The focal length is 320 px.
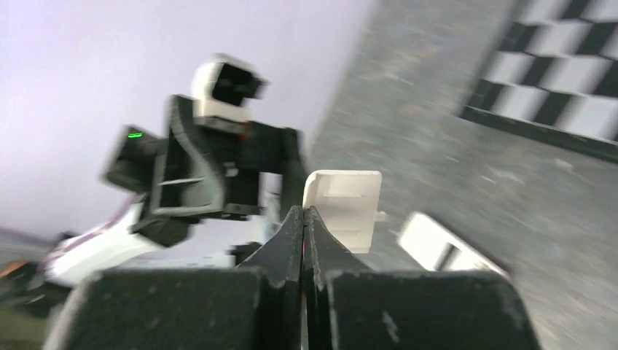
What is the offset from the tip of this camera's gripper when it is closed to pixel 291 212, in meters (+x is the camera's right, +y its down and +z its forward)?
(-0.005, -0.001, -0.017)

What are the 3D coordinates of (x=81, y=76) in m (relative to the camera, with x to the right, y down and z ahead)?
(-0.453, -0.199, 0.627)

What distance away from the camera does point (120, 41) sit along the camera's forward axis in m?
0.63

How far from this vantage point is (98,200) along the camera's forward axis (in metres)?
0.73

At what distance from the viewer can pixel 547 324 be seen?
279 millimetres

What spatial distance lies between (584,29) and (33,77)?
0.85 metres

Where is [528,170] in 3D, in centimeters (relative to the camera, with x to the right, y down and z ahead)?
(23.3, -0.6, 32.9)

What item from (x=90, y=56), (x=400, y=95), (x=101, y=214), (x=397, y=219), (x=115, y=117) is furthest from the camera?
(x=101, y=214)

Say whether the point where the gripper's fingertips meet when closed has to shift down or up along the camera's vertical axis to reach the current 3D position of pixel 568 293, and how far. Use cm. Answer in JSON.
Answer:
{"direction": "down", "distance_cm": 8.6}

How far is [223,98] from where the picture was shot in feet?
1.02

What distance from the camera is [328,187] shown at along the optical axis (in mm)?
138

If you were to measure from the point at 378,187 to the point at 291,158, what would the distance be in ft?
0.59

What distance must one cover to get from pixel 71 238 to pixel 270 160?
0.37 metres

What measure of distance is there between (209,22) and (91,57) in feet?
0.80

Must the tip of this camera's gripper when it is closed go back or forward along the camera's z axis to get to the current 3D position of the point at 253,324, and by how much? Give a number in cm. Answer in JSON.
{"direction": "back", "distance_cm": 11.7}

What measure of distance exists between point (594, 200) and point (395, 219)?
0.23 m

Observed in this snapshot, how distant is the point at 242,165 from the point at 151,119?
507 mm

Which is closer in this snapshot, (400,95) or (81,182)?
(400,95)

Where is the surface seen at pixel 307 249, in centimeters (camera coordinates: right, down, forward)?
(0.0, 2.2, 9.4)

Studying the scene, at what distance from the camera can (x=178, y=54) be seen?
0.67m

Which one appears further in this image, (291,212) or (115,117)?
(115,117)

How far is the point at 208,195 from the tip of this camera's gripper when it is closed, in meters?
0.09

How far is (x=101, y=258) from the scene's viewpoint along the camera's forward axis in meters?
0.43

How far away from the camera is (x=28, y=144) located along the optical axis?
63.9 cm

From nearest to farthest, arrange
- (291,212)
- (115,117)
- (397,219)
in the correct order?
(291,212), (397,219), (115,117)

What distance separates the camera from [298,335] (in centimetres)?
6.4

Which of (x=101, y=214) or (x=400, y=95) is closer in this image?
(x=400, y=95)
